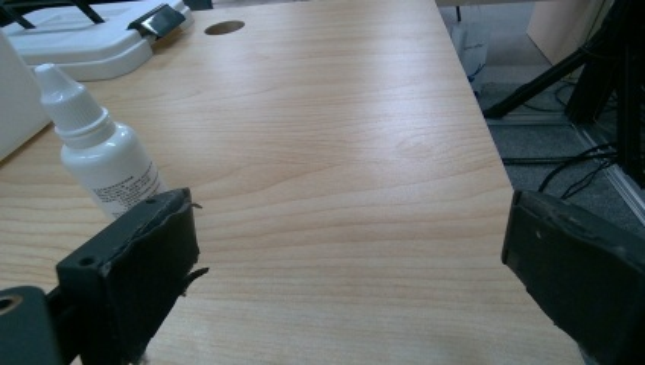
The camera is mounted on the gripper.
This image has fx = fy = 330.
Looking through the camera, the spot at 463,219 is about 0.151 m away.
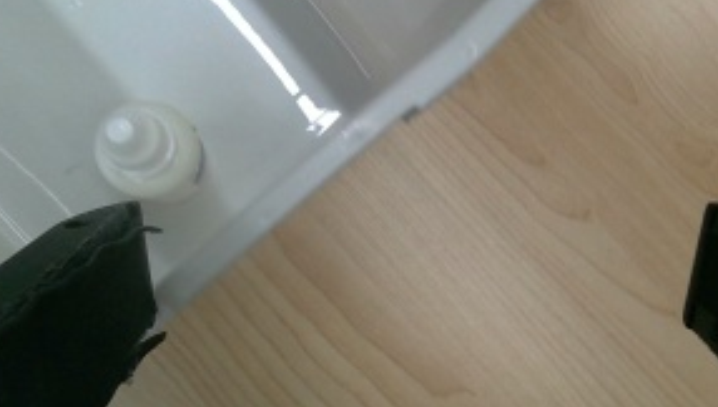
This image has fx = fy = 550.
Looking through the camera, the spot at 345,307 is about 0.230 m away.
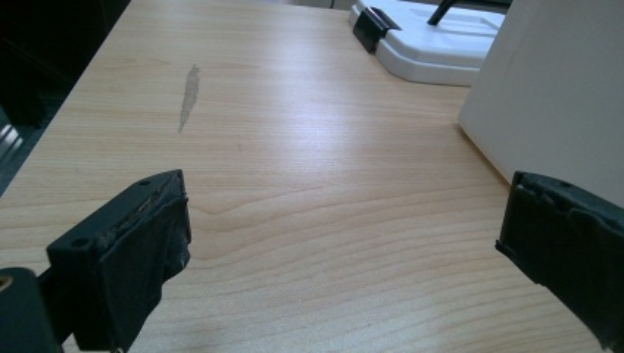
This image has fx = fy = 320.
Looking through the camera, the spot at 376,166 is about 0.191 m away.
